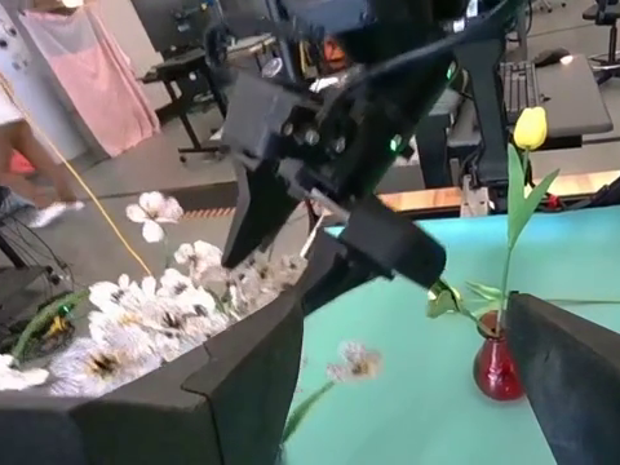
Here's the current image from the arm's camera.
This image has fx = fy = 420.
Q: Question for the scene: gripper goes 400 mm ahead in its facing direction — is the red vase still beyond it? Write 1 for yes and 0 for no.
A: 0
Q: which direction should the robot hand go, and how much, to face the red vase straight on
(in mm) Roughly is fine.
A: right by 132 mm / down by 258 mm
